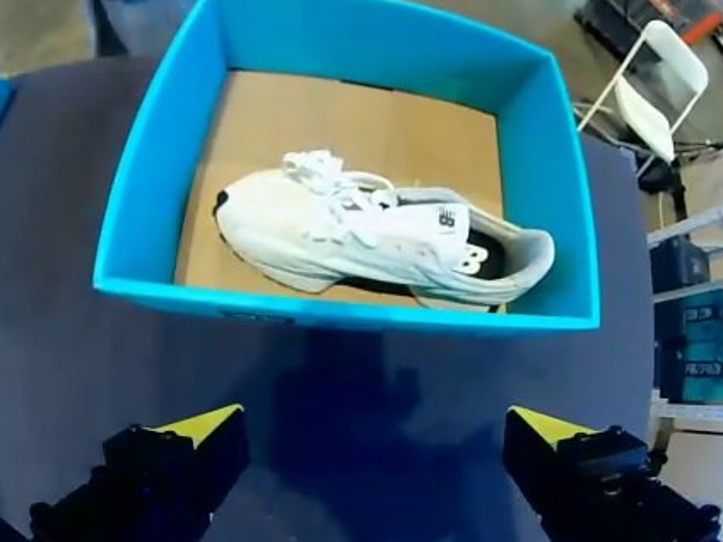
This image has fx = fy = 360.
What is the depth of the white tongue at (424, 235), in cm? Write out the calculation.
Real size ~ 5.3 cm
Edge pixels: (393, 235), (467, 235)
Size in pixels = 467 - 393 = 74 px
Distance from the camera = focal length * real size / size in pixels = 360 * 5.3 / 74 = 25.8 cm
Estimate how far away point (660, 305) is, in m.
1.178
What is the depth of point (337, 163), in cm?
27.2
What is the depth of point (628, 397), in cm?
42.2
